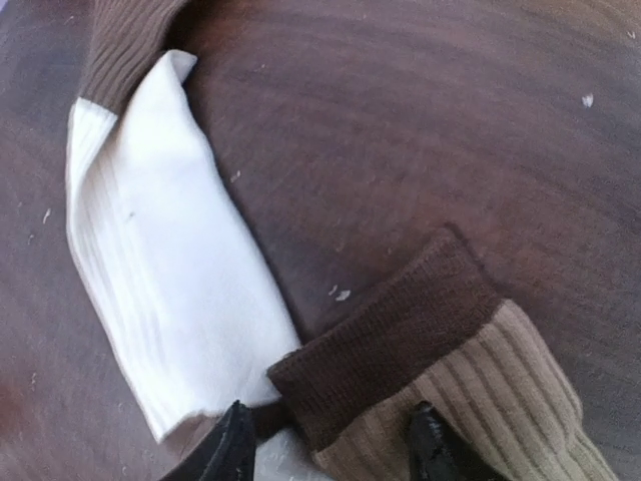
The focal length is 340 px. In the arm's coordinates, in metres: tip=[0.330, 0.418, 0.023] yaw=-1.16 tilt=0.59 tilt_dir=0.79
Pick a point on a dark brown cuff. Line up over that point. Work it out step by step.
Dark brown cuff: at (437, 303)
Going straight down, the gripper lands at: (332, 417)
Offset right in the image ≈ 0.030 m
Offset up in the image ≈ 0.035 m
Image right, in the arm's axes = (cos(yaw), sin(yaw)) = (cos(-1.16), sin(-1.16)) = (0.399, -0.917)
Image up, in the arm's axes = (-sin(yaw), cos(yaw)) = (0.917, 0.399)
Move = offset right * image right + offset up * image up = 0.030 * (0.399, -0.917) + 0.035 * (0.917, 0.399) = (0.044, -0.014) m
New position = tip + move = (0.330, 0.418) + (0.044, -0.014) = (0.374, 0.404) m
Length of the move = sqrt(0.044^2 + (-0.014)^2) = 0.046 m
Lined up before moving (within 0.02 m)? 0.046 >= 0.02, so no
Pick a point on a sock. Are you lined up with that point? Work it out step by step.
Sock: at (435, 338)
Going straight down, the gripper lands at: (332, 417)
Offset right in the image ≈ 0.030 m
Offset up in the image ≈ 0.024 m
Image right, in the arm's axes = (cos(yaw), sin(yaw)) = (cos(-1.16), sin(-1.16)) = (0.399, -0.917)
Image up, in the arm's axes = (-sin(yaw), cos(yaw)) = (0.917, 0.399)
Move = offset right * image right + offset up * image up = 0.030 * (0.399, -0.917) + 0.024 * (0.917, 0.399) = (0.034, -0.018) m
New position = tip + move = (0.330, 0.418) + (0.034, -0.018) = (0.364, 0.400) m
Length of the move = sqrt(0.034^2 + (-0.018)^2) = 0.038 m
Lined up (within 0.02 m)? 0.038 >= 0.02, so no
